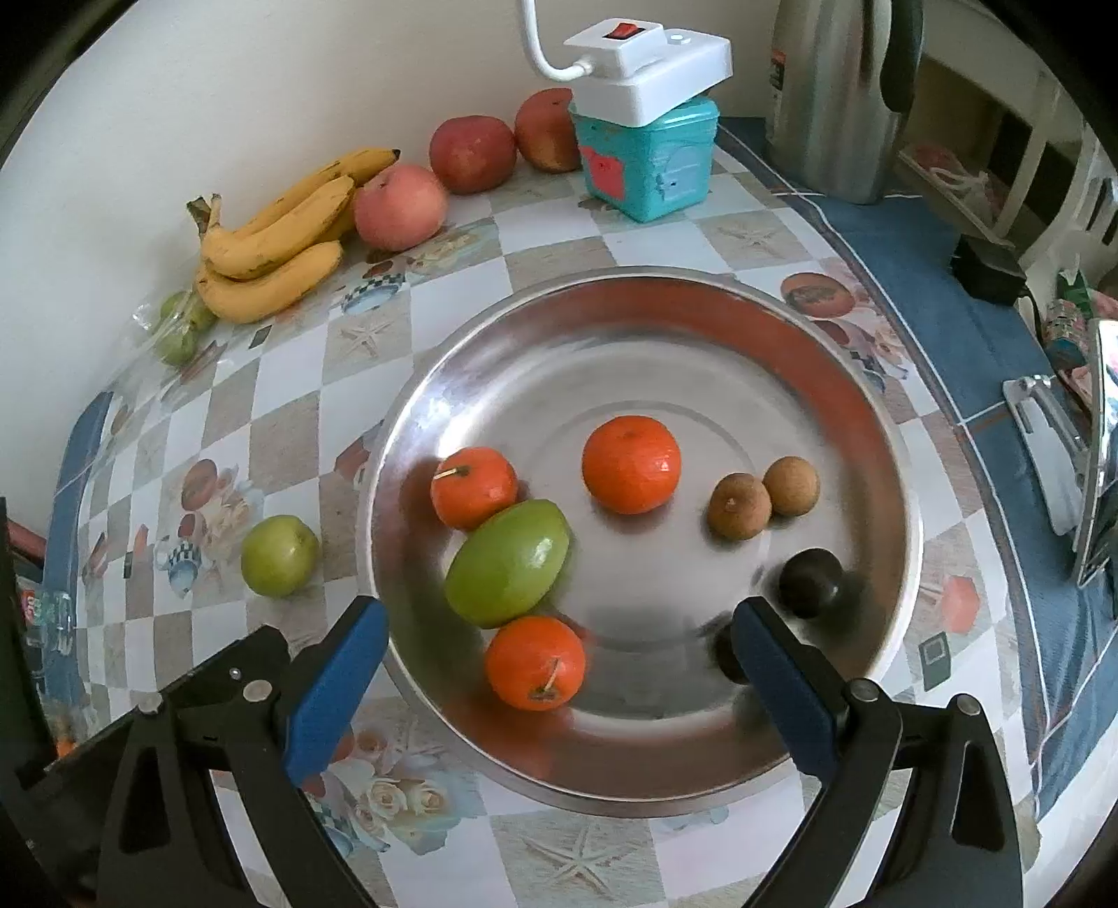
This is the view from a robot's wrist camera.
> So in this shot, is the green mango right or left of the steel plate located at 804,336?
left
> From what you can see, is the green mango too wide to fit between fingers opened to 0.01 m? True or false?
true
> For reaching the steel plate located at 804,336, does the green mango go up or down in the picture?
up
